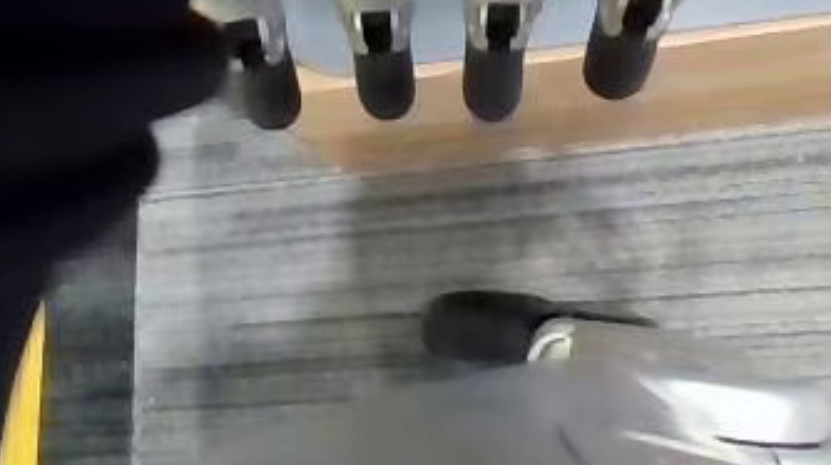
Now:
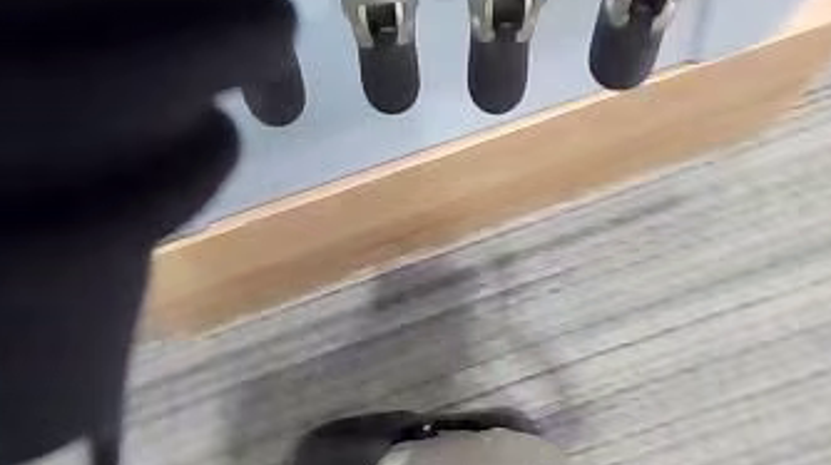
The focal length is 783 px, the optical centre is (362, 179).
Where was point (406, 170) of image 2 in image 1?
hidden
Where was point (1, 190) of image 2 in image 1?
on the gripper
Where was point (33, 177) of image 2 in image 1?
on the gripper
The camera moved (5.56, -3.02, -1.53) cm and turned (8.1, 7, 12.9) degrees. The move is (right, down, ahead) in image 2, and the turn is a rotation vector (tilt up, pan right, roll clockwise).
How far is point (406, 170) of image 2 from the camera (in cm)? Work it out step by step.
Same point in image 1: hidden, so can't triangulate
Depth ≈ 48.0 cm
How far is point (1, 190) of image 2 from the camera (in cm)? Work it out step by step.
Same point in image 1: it moves with the camera, so can't triangulate
Depth ≈ 6.0 cm
